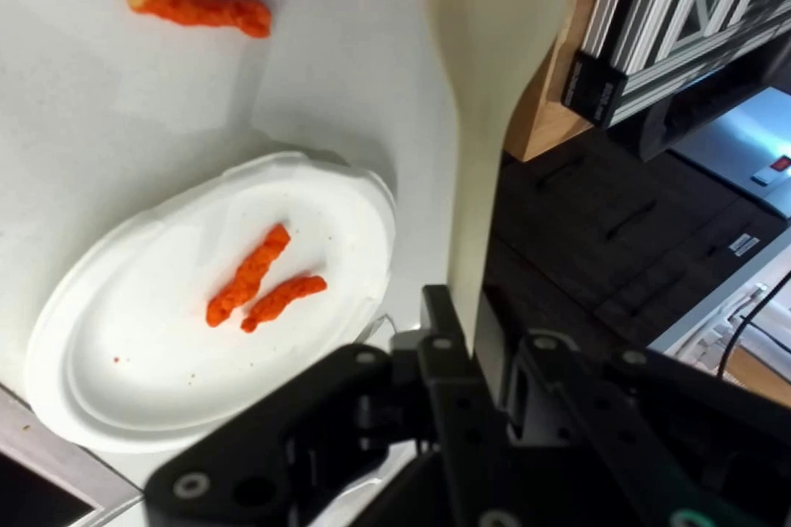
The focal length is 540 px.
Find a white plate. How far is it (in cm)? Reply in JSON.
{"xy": [139, 374], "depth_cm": 20.9}
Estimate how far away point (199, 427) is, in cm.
23.8
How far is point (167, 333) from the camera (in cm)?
20.3
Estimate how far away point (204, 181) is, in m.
0.170
